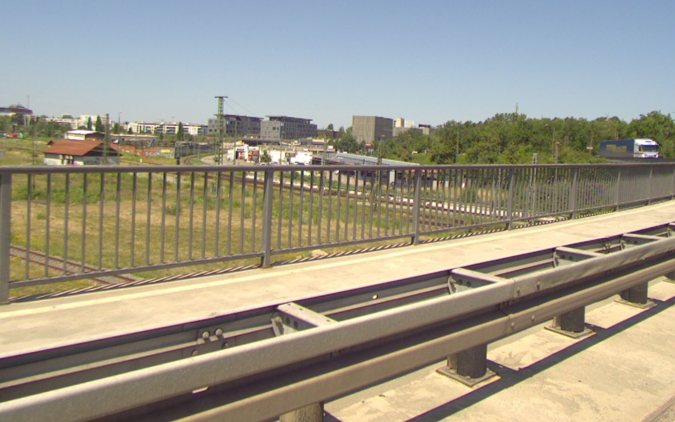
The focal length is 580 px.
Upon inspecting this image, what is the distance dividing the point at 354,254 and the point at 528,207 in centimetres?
3934

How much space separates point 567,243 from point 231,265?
35272 mm

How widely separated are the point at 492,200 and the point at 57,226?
176ft

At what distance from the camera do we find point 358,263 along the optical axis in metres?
45.2

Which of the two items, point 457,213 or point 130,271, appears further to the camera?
point 130,271

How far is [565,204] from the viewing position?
34.1 ft

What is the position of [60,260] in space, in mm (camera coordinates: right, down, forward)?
(-20409, 3477, 42403)

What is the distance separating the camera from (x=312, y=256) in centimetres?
4455

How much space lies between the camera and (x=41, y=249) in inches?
1783

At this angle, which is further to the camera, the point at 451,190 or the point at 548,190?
the point at 548,190

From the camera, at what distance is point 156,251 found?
4474cm

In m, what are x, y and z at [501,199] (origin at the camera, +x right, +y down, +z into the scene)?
(2.48, -0.17, 8.79)

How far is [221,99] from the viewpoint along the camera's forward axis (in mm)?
74236

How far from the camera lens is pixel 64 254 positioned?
44.0 m

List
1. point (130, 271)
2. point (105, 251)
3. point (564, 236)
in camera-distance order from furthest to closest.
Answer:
point (105, 251) → point (130, 271) → point (564, 236)

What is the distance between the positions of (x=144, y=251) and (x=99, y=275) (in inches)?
217

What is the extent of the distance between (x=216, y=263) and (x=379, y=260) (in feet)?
42.0

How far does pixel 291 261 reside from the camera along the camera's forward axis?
1748 inches

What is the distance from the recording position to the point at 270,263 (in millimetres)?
43122

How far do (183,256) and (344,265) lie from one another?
12049mm

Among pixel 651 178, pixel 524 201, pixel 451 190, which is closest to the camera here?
pixel 451 190

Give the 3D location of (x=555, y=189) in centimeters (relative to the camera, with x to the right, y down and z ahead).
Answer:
(372, -36, 996)

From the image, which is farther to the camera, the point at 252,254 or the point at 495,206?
the point at 252,254
